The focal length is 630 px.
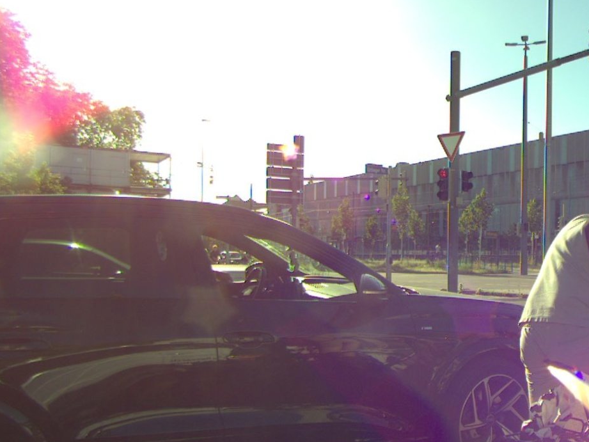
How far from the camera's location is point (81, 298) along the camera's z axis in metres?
3.08

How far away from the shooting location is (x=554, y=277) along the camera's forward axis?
2.36 m

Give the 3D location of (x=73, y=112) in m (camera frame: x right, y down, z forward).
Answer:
(-21.10, -10.16, 68.30)

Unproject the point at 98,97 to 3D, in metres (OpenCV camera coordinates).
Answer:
(-19.64, -12.24, 71.48)

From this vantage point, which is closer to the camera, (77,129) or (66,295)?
(66,295)

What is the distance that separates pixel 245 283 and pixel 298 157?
29.6 m

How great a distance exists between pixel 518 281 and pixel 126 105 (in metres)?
71.7

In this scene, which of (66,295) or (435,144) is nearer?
(66,295)

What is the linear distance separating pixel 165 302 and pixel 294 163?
101ft

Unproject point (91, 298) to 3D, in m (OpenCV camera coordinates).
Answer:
(-0.90, 0.34, 3.12)

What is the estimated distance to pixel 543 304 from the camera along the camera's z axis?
235cm

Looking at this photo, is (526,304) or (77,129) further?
(77,129)

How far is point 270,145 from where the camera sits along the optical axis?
33.7 meters

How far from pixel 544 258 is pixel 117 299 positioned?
6.38ft

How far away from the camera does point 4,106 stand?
198ft

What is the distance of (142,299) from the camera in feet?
10.4

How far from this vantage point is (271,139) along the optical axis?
33759mm

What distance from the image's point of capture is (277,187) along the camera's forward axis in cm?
3372

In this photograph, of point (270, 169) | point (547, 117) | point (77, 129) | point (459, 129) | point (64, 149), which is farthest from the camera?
point (77, 129)

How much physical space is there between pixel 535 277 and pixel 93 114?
229ft

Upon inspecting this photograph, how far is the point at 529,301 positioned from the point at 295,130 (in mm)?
32176

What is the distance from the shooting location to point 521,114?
127 ft

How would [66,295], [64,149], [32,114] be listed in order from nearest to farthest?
1. [66,295]
2. [64,149]
3. [32,114]
